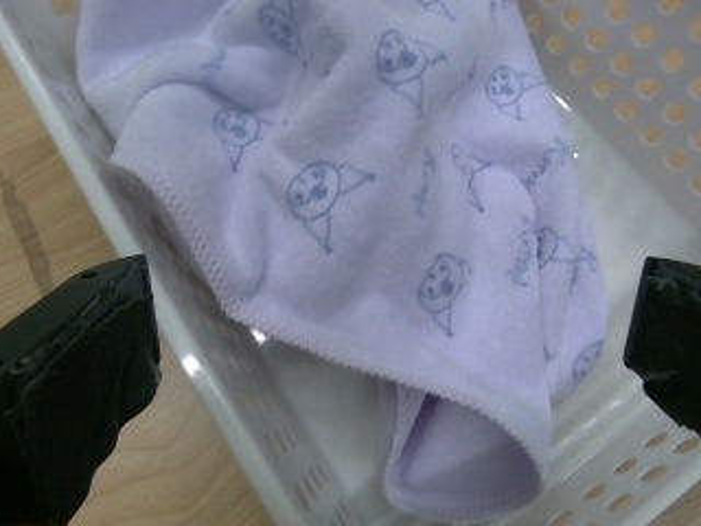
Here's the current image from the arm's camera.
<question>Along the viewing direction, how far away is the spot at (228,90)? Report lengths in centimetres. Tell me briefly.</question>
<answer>Around 17.2 centimeters.</answer>
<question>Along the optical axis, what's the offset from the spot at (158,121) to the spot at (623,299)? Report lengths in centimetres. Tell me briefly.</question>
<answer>4.9 centimeters more distance.</answer>
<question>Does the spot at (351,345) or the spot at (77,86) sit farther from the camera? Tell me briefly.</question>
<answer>That would be the spot at (77,86).</answer>
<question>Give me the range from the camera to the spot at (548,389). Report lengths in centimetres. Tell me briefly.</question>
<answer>16.9 centimeters or so.</answer>
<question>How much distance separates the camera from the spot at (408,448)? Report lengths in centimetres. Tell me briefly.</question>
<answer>The camera is 16.3 centimeters from the spot at (408,448).</answer>
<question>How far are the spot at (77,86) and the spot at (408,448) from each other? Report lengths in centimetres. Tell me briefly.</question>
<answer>Somewhere around 19.0 centimeters.</answer>
